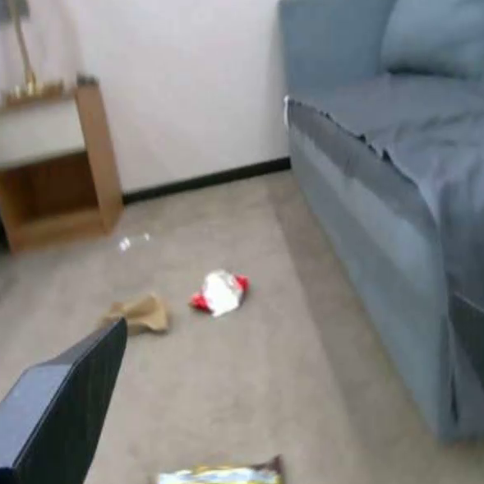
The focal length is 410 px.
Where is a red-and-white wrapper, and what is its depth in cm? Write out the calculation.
Position in the image: (220, 297)
Opposite edges: (203, 285), (242, 301)
Apparent span = √((242 − 203)² + (301 − 285)²) = 42 px
Actual span ≈ 10.3 cm
Distance = focal length × actual span / apparent span = 410 × 10.3 / 42 = 100.5 cm
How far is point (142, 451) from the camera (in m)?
0.697
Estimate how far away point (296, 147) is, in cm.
140.7
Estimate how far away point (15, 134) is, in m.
1.498
